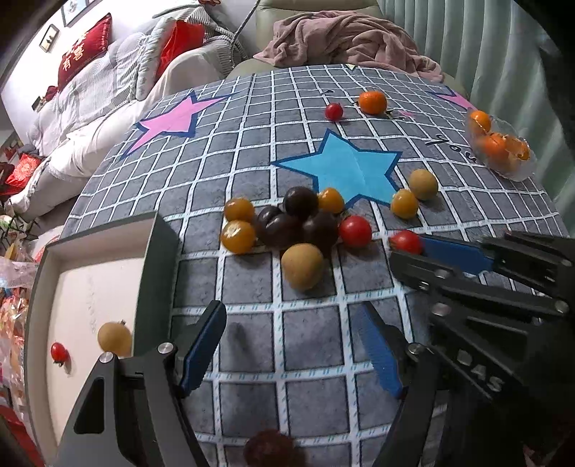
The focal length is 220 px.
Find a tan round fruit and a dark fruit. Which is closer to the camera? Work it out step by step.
Tan round fruit: at (302, 260), depth ≈ 12.2 cm
Dark fruit: at (300, 201), depth ≈ 14.4 cm
Depths: 12.2 < 14.4
Closer to the camera: tan round fruit
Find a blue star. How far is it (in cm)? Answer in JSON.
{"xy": [358, 172], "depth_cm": 18.4}
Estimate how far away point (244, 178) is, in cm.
19.0
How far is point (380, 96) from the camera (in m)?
0.219
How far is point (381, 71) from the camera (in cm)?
34.8
